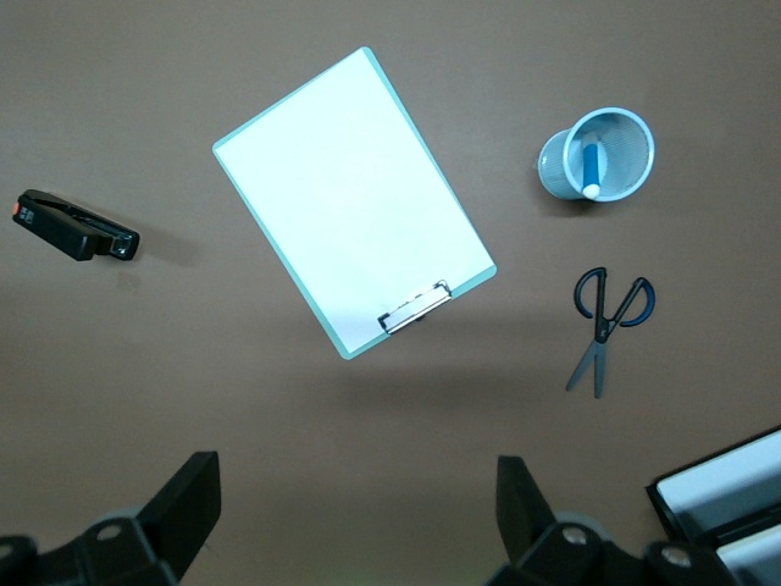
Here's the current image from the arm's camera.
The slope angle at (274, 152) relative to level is 0°.
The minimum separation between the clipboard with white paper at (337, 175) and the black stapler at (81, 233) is 131 millimetres.
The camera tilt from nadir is 8°.
